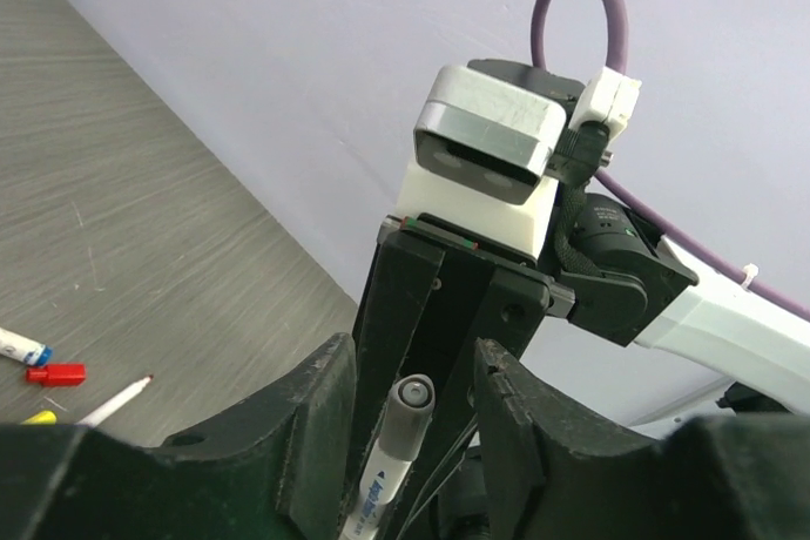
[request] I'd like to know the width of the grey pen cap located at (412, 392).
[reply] 13 millimeters.
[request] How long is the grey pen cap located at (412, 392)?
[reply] 27 millimeters.
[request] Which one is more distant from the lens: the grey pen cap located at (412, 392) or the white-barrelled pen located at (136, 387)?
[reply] The white-barrelled pen.
